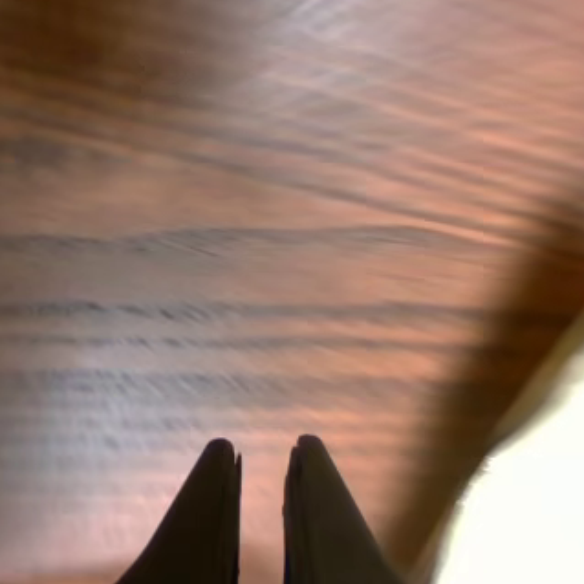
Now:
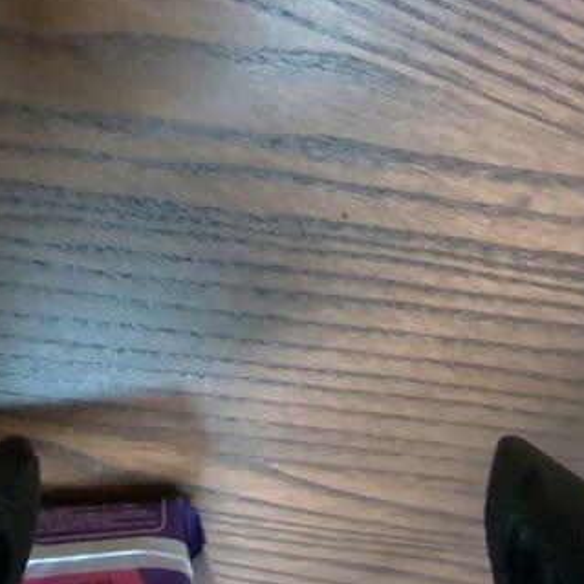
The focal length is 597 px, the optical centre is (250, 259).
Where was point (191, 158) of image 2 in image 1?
[258, 336]
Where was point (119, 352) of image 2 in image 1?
hidden
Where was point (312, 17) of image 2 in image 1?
[376, 196]
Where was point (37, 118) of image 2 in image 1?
[104, 313]
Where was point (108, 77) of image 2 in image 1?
[173, 271]
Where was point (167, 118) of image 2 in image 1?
[233, 302]
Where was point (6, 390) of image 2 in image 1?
[80, 558]
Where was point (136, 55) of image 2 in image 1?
[200, 249]
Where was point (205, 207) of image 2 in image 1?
[274, 379]
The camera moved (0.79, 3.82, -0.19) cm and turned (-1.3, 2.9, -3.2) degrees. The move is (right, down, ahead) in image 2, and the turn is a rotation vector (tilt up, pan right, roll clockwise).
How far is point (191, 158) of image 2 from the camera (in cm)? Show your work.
Match in image 1: (258, 336)
Lens distortion: small
Without the rotation = (258, 336) rotated by (1.3, -2.9, 3.2) degrees = (224, 322)
Disparity in y = 322 - 158 = 164 px
Pixels from centre = 322 - 259 = 63 px
Depth = (focal length * move down - pixels from centre * move ahead) / disparity = (597 * 3.82 - 63 * (-0.19)) / 164 = (2280.54 - (-11.97)) / 164 = 2292.51 / 164 = 14.0 cm
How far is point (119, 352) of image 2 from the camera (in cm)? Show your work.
Match in image 1: hidden, so can't triangulate
Depth by eye: about 15.9 cm
